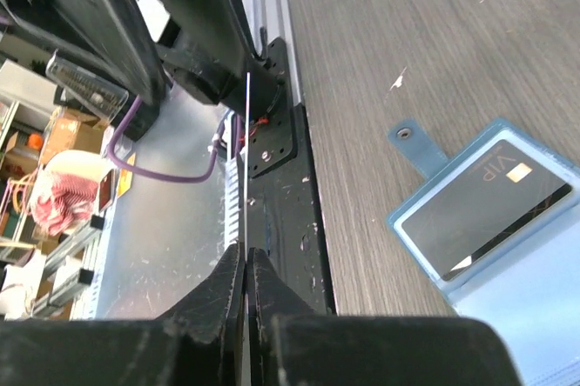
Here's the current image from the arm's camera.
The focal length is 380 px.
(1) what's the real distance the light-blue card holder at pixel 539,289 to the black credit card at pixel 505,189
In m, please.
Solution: Roughly 0.063 meters.
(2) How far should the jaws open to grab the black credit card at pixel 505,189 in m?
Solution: Roughly 0.051 meters.
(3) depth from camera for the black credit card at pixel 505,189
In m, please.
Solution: Roughly 0.227 meters.
